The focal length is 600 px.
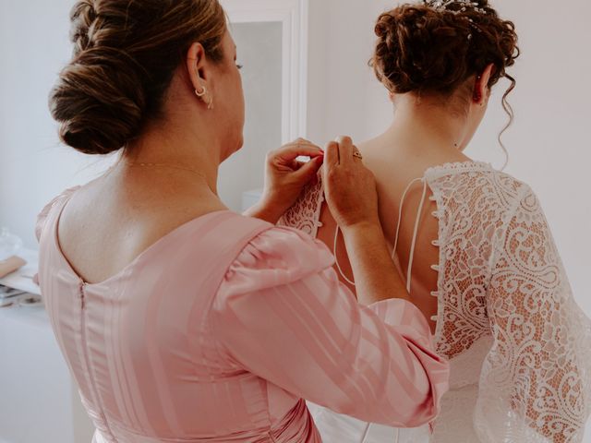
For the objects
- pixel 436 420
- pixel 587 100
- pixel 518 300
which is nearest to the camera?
pixel 518 300

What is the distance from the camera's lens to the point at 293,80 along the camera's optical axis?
6.76ft

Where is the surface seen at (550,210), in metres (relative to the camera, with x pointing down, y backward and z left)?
(-0.03, -1.92, -0.82)

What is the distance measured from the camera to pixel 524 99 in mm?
1910

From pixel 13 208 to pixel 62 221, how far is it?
231 centimetres

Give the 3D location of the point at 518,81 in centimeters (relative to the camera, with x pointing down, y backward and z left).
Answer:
(-45, -191, -71)

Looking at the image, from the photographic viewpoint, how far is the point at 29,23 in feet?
8.68

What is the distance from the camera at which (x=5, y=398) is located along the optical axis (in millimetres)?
2465

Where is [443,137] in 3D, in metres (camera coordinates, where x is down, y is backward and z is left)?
(-0.15, -1.05, -0.26)

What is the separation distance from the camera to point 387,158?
107 centimetres

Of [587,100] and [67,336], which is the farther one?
[587,100]

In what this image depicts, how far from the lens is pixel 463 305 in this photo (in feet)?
3.27

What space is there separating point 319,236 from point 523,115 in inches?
43.0

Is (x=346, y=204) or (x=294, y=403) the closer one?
(x=294, y=403)

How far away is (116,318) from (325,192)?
1.44 ft

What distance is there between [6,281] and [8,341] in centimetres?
25

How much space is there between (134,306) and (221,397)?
0.15 m

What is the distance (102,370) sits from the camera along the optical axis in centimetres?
74

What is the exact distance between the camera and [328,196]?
3.27 feet

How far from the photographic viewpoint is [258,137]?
217 centimetres

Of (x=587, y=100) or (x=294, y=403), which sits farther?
(x=587, y=100)

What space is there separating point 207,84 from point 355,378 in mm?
415

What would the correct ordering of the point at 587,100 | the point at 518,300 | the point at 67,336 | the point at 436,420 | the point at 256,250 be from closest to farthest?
the point at 256,250, the point at 67,336, the point at 518,300, the point at 436,420, the point at 587,100
